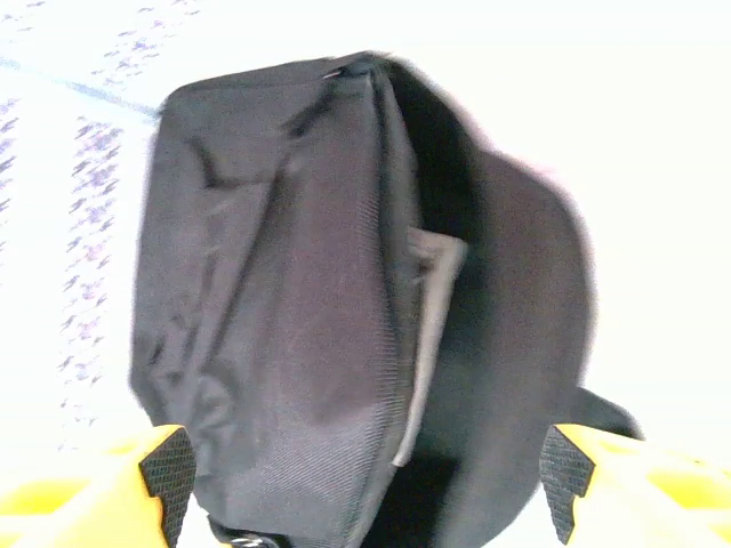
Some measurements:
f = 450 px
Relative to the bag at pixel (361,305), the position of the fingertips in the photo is lower.
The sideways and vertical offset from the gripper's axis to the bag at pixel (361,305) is 0.2 centimetres to the left and 3.6 centimetres down.
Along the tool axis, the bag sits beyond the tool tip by 12.7 centimetres.
